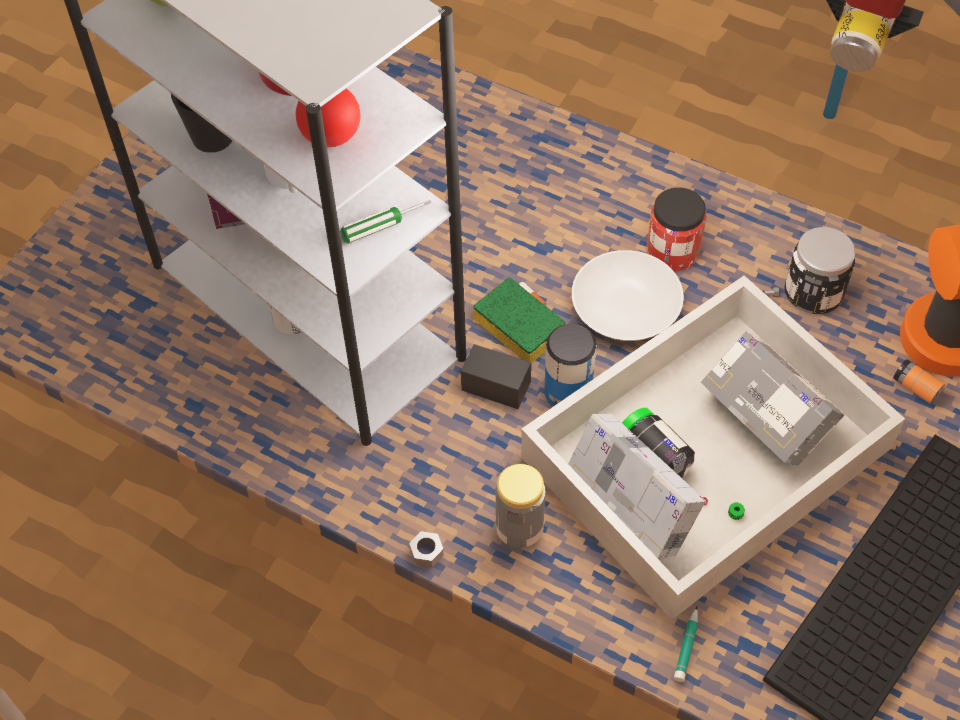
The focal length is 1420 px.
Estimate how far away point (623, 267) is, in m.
2.068
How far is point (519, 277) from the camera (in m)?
2.085
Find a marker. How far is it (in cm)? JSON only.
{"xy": [686, 647], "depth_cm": 174.8}
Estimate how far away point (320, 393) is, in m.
1.972
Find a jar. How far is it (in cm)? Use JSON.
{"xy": [520, 505], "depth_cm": 174.4}
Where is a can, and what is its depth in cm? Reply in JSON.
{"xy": [568, 361], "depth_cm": 185.6}
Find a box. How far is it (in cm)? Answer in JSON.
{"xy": [496, 376], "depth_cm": 192.9}
